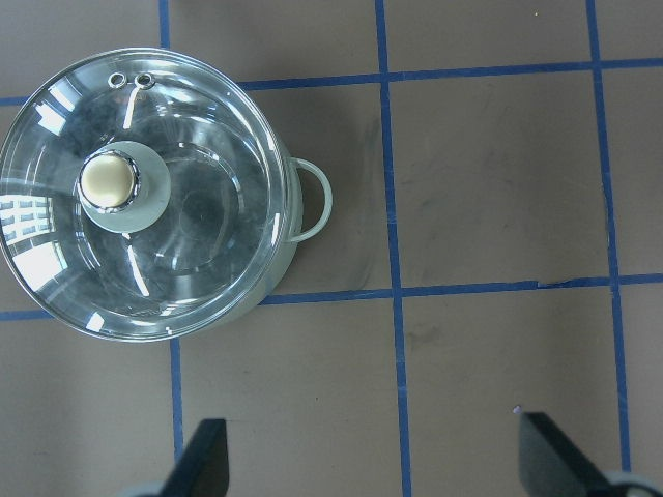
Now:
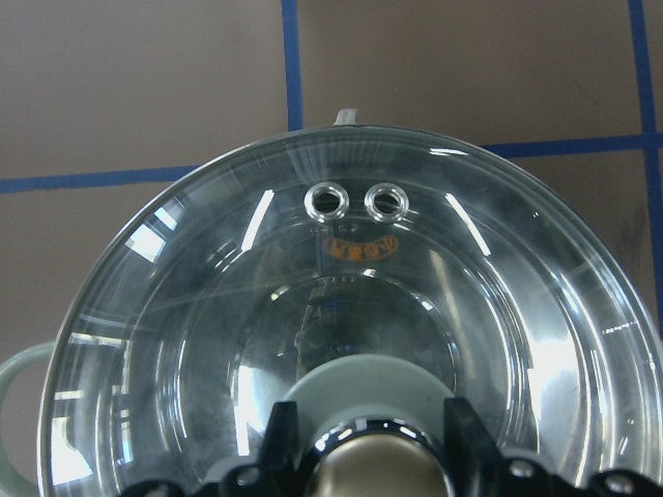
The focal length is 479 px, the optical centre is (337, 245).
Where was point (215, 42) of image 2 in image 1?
[120, 16]
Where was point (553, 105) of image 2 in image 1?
[325, 55]
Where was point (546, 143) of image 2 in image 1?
[320, 79]
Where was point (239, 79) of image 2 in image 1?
[134, 39]
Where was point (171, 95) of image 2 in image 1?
[92, 49]
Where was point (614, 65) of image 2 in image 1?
[364, 31]
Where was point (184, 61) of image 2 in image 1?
[101, 28]
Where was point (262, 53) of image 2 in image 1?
[148, 23]
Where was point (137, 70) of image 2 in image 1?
[72, 34]
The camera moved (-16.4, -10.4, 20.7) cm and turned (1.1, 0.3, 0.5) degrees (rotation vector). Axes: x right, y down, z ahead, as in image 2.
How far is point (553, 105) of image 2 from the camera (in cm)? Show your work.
Same point in image 1: (325, 55)
Lens distortion: small
With the camera's turn undone = (325, 55) rotated by (-1.1, -0.3, -0.5) degrees = (321, 66)
Parallax in x = 321 - 553 = -232 px
Pixels from centre = 321 - 337 = -16 px
Depth = (focal length * move right - pixels from centre * move ahead) / parallax = (479 * (-16.4) - (-16) * 20.7) / (-232) = (-7855.6 - (-331.2)) / (-232) = -7524.4 / (-232) = 32.4 cm
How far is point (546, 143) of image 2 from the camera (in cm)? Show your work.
Same point in image 1: (320, 79)
Lens distortion: small
With the camera's turn undone = (320, 79) rotated by (-1.1, -0.3, -0.5) degrees = (316, 89)
Parallax in x = 316 - 546 = -230 px
Pixels from centre = 316 - 337 = -21 px
Depth = (focal length * move right - pixels from centre * move ahead) / parallax = (479 * (-16.4) - (-21) * 20.7) / (-230) = (-7855.6 - (-434.7)) / (-230) = -7420.9 / (-230) = 32.3 cm
